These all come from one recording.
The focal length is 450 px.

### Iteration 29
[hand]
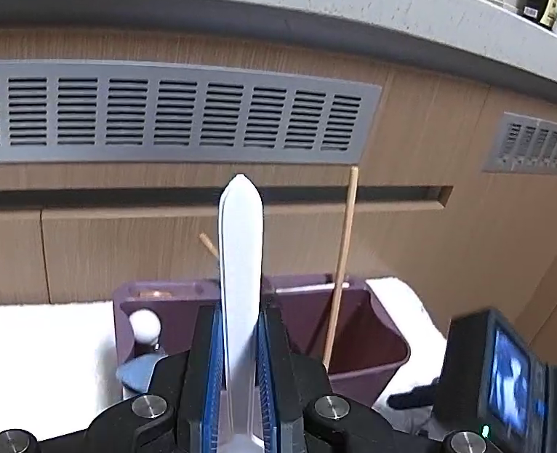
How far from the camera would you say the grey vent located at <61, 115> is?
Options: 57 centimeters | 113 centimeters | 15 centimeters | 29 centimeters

29 centimeters

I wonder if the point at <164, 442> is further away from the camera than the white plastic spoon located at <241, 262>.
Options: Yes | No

No

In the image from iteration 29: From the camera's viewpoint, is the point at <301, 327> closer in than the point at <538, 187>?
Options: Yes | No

Yes

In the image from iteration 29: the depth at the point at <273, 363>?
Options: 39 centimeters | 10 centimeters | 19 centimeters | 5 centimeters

10 centimeters


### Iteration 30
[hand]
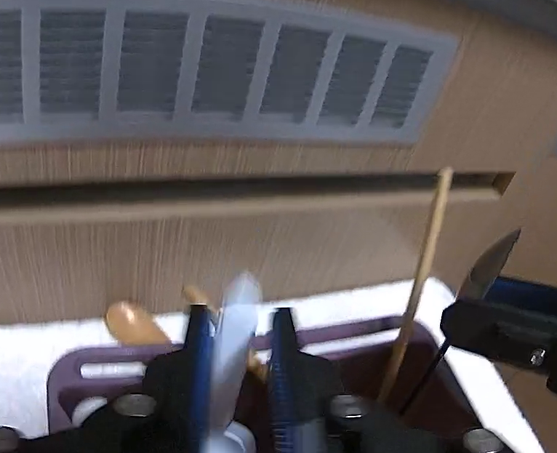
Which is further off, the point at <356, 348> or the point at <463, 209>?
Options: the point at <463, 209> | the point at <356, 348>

the point at <463, 209>

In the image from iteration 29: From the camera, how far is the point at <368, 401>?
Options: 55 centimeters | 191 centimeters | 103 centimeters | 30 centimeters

30 centimeters

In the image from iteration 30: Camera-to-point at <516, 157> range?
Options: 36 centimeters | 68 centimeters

36 centimeters

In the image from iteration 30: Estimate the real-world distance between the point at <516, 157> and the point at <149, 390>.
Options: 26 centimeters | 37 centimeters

37 centimeters

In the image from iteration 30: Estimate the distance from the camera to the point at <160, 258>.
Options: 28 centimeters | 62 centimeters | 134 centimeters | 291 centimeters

28 centimeters

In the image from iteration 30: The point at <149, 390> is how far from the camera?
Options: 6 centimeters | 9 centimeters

9 centimeters

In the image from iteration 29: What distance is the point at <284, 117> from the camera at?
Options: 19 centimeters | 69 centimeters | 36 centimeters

36 centimeters

